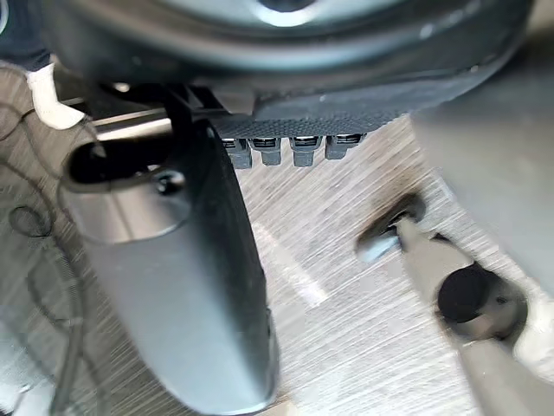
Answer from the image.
measured depth of the spot at pixel (35,197): 82 cm
nearer item, the spot at pixel (375,315) vs the spot at pixel (29,356): The spot at pixel (375,315)
closest between the spot at pixel (45,358) and the spot at pixel (478,321): The spot at pixel (478,321)
the spot at pixel (29,182) depth from viewpoint: 81 cm
viewer distance to the spot at pixel (257,15): 4 cm
straight-line distance the spot at pixel (29,182) to the spot at pixel (375,315): 109 cm
